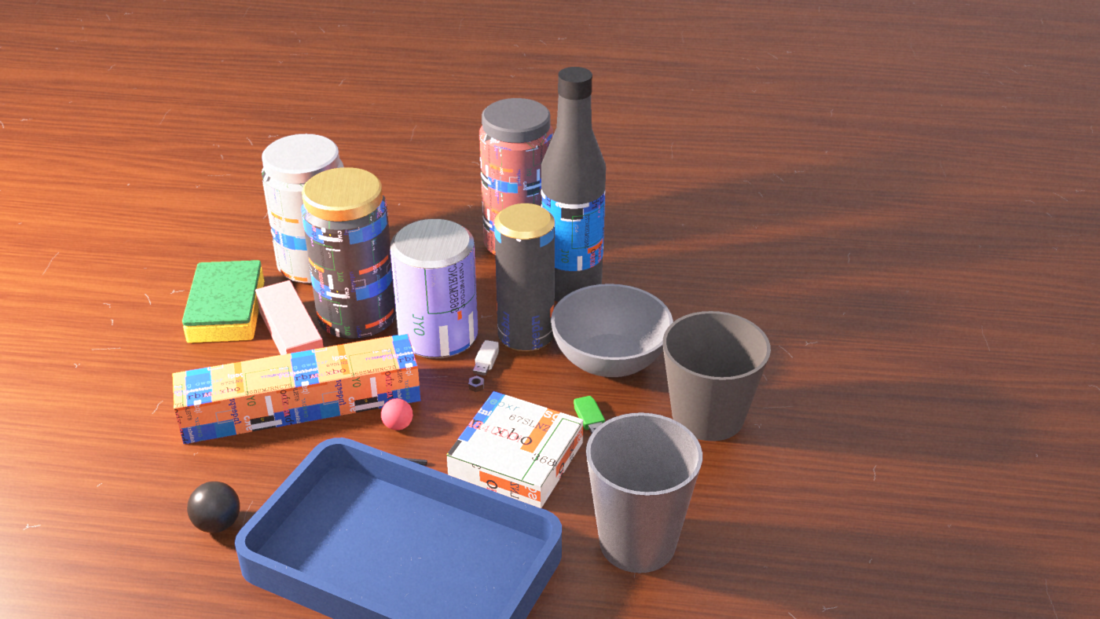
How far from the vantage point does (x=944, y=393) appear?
3.500 ft

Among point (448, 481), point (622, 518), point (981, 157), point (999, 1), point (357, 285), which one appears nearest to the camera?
point (622, 518)

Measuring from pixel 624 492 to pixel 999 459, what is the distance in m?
0.36

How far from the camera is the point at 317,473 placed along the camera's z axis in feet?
3.18

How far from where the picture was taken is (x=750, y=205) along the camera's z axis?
1.31 meters

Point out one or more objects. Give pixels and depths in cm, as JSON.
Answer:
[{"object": "jar", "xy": [511, 157], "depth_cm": 114.4}, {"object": "tray", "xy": [397, 541], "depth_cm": 92.6}]

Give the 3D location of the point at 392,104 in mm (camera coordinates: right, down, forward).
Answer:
(-195, -254, 1486)

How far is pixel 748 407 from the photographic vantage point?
1008 millimetres

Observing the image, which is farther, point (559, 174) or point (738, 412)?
point (559, 174)

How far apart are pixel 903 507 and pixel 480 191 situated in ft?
1.94

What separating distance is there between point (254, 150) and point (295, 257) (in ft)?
0.93

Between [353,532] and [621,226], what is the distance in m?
0.49

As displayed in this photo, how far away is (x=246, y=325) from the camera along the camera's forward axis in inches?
43.71

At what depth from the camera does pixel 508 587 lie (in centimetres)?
89.1

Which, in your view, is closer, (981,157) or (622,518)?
(622,518)

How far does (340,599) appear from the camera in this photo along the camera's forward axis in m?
0.85

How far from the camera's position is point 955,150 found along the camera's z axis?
1402 mm

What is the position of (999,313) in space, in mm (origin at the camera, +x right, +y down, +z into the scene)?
(435, 3, 1159)
